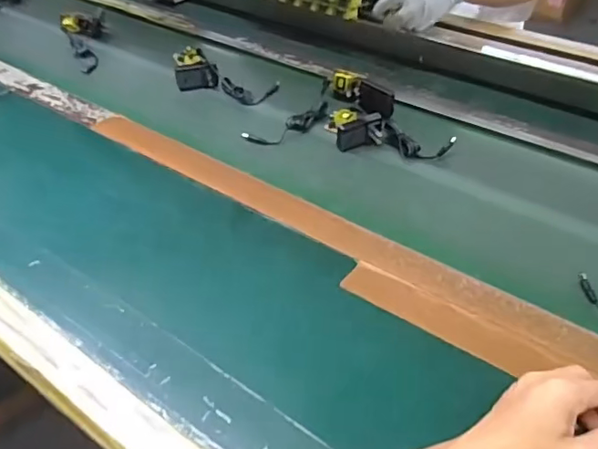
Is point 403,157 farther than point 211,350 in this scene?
Yes

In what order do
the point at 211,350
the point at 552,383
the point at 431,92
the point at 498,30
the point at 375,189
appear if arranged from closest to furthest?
1. the point at 552,383
2. the point at 211,350
3. the point at 375,189
4. the point at 431,92
5. the point at 498,30

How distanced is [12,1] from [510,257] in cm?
128.2

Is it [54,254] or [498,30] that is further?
[498,30]

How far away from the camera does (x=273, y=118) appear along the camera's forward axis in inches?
33.53

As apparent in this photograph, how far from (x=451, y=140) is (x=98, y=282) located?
493mm

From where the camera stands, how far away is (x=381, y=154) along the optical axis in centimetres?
76.6

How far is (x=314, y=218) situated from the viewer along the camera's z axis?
25.49 inches

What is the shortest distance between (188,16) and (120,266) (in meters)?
0.791

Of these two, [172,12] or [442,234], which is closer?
[442,234]

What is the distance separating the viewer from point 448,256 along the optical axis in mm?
639

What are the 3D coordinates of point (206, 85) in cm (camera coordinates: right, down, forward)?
(-15.6, -23.5, 93.6)

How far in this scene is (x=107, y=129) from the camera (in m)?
0.844

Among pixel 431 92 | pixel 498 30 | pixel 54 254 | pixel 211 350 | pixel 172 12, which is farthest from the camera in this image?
pixel 172 12

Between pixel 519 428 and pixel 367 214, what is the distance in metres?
0.354

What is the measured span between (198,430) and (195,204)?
30.6 centimetres

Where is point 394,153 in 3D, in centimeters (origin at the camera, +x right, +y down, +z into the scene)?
(13.6, -10.1, 76.9)

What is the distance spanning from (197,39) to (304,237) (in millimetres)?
675

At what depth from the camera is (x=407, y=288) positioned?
557 millimetres

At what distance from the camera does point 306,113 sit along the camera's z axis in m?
0.838

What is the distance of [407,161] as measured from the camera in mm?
758

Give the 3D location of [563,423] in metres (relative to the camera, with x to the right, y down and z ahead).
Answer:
(0.187, 0.141, 0.374)

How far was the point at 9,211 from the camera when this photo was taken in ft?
2.275
